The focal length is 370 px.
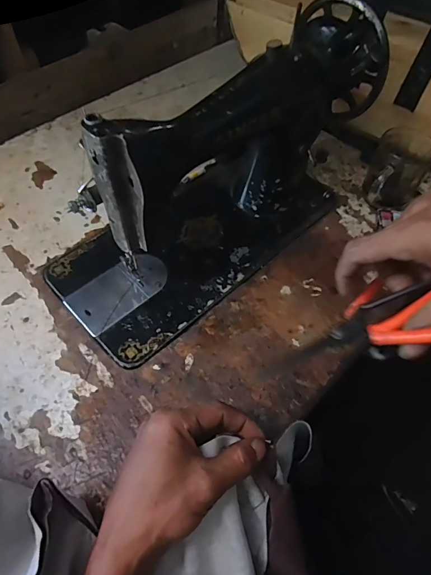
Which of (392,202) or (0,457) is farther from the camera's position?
(392,202)

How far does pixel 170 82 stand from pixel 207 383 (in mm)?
550

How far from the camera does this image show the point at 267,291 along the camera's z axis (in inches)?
17.18

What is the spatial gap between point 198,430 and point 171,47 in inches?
32.29

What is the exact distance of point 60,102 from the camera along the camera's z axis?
0.697 metres

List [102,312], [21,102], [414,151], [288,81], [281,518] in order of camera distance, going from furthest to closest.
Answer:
[21,102]
[414,151]
[102,312]
[288,81]
[281,518]

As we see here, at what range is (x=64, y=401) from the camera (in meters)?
0.361

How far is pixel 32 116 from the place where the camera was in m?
0.672

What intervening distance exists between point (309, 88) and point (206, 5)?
61.1cm

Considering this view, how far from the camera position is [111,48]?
2.356 ft

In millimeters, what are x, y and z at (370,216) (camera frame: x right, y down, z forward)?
(211, -96, 500)

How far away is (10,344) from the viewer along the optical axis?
394 millimetres

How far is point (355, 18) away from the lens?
401 mm

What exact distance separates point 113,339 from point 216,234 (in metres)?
0.188

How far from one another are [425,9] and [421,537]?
614 mm

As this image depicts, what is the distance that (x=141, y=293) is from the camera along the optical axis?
0.429m

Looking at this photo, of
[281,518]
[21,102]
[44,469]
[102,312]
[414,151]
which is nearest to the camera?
[281,518]

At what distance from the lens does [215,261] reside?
0.460m

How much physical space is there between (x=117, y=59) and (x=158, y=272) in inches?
20.98

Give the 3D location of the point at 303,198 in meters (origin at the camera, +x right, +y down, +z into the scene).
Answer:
(0.122, -0.124, 0.515)

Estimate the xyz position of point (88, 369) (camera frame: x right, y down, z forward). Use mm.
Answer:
(-129, 83, 380)

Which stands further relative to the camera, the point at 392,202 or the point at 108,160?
the point at 392,202

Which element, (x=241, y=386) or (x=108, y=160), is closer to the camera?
(x=108, y=160)
